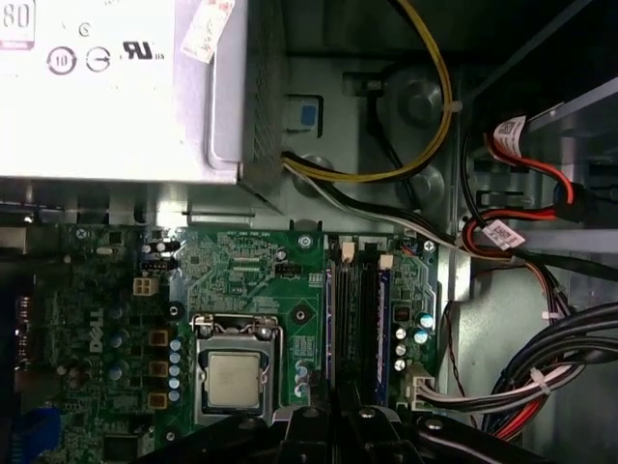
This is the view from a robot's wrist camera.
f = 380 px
How broad is the square silver processor seen at <233, 386>, in millimetres?
Answer: Approx. 30 millimeters.
I'd like the distance from the camera to the square silver processor seen at <233, 386>. Use millimetres.
Answer: Approx. 220 millimeters.
